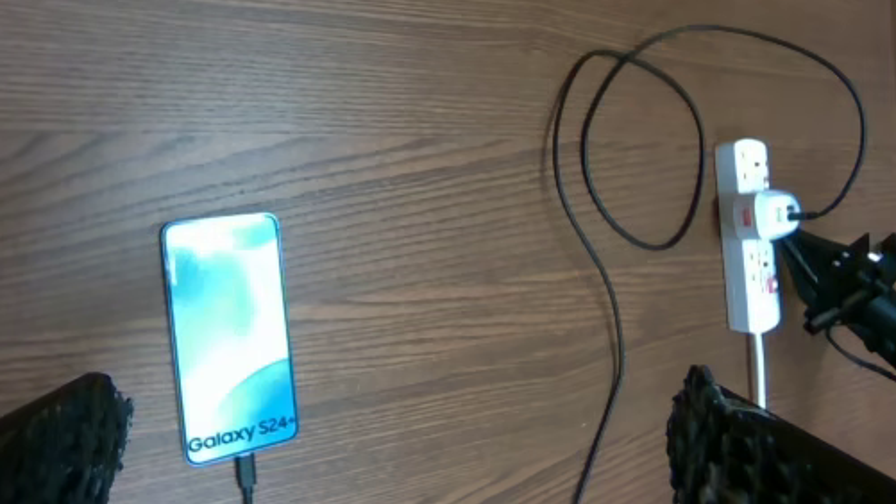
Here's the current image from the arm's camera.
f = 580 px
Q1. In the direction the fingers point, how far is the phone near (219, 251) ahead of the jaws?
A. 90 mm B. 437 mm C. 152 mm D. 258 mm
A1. D

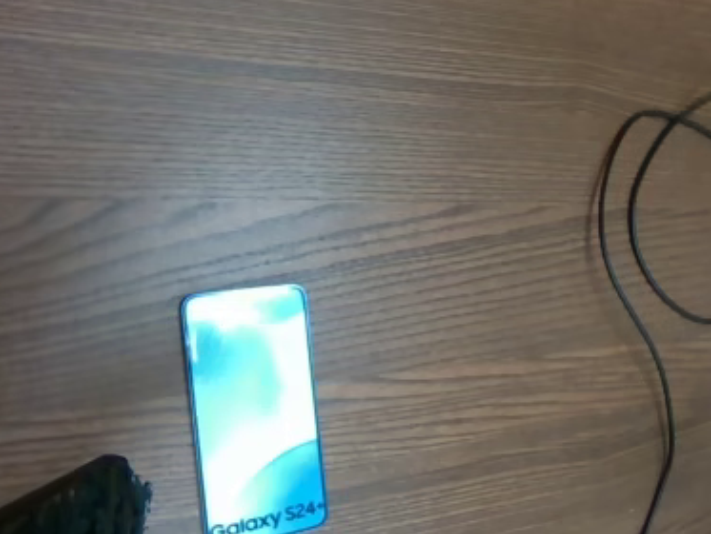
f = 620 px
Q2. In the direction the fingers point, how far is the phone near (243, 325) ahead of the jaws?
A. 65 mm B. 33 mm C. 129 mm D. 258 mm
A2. D

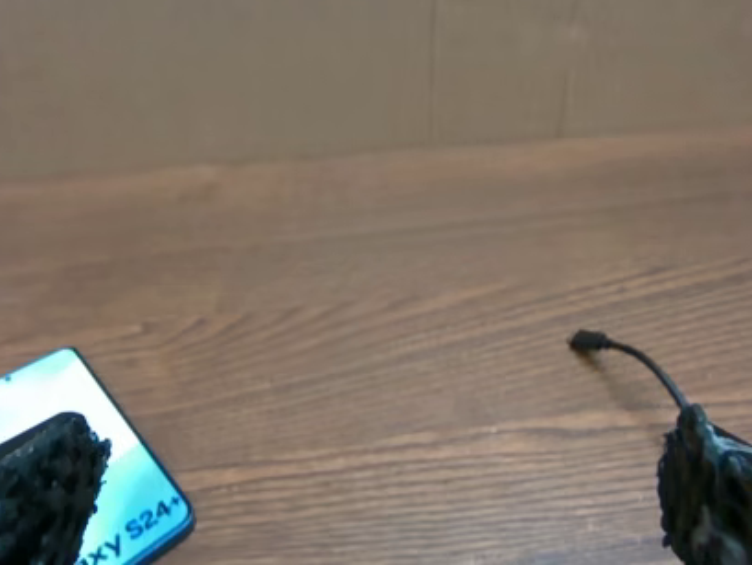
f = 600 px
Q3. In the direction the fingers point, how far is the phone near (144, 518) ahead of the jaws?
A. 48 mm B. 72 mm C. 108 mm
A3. C

